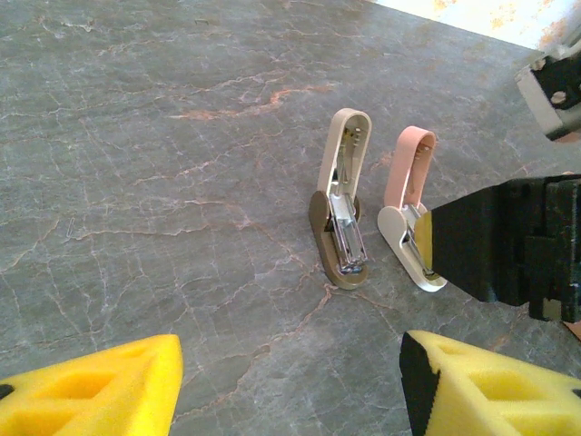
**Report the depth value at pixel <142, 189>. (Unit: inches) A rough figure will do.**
9

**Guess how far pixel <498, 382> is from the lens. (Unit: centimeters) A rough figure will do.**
7

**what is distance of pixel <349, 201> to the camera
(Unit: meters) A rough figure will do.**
0.24

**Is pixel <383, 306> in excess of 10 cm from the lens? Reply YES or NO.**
YES

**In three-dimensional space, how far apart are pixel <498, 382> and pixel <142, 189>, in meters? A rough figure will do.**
0.20

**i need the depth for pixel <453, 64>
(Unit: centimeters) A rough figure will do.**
51

